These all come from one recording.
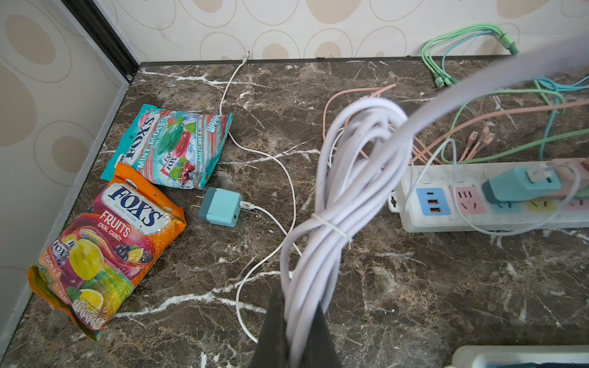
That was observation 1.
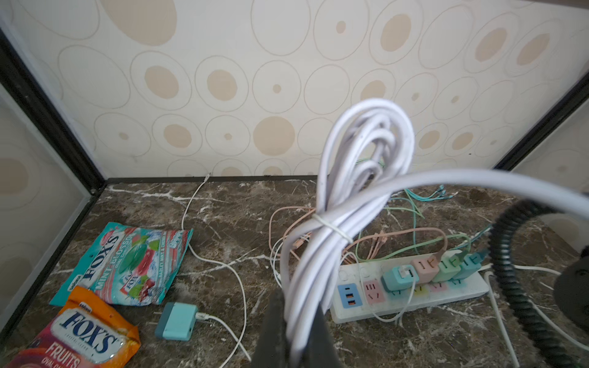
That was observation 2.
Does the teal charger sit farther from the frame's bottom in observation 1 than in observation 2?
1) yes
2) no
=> 1)
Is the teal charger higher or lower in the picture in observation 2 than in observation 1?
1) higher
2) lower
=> 2)
